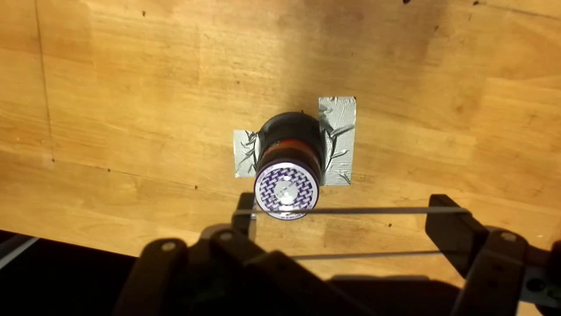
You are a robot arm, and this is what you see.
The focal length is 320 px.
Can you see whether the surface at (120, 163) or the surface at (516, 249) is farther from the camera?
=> surface at (120, 163)
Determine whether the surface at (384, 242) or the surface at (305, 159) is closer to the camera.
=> surface at (305, 159)
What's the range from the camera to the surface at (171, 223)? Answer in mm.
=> 503
